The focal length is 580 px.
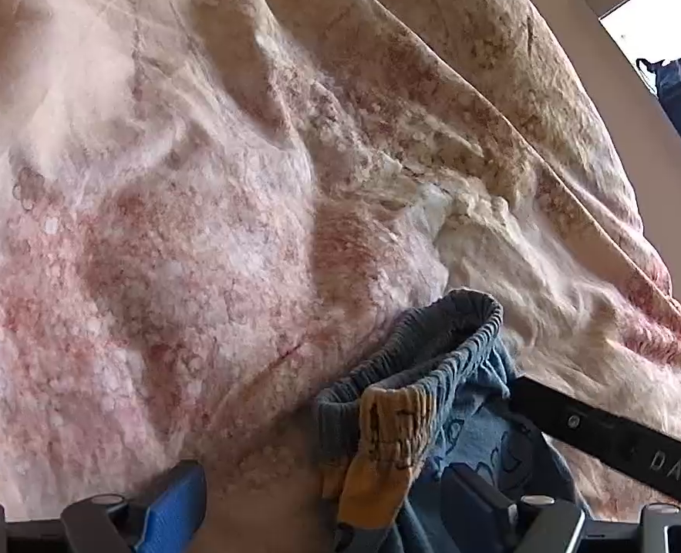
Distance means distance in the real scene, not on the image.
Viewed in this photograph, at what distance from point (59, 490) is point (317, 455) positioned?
80 mm

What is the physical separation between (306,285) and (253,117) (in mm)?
71

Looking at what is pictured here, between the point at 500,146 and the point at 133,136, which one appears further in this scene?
the point at 500,146

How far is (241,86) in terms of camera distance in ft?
0.719

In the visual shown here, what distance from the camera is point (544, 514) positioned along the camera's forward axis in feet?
0.289

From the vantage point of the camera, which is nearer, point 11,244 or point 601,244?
point 11,244

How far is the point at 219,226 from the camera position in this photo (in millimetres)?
180

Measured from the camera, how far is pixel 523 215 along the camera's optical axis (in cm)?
32.1

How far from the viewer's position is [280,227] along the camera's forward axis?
0.207 m

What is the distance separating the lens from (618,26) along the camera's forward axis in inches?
55.97

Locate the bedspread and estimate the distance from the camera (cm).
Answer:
(8, 187), 12.4 cm

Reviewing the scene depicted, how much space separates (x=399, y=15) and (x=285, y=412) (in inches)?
9.86

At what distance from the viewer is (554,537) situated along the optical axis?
0.079 m

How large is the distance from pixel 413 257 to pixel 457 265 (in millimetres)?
32

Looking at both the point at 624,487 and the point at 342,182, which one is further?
the point at 624,487

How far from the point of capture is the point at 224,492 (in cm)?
14.0

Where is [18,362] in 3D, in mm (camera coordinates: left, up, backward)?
(76, -19, -119)

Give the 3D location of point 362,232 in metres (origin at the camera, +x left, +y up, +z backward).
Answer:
(-0.009, 0.018, -0.232)
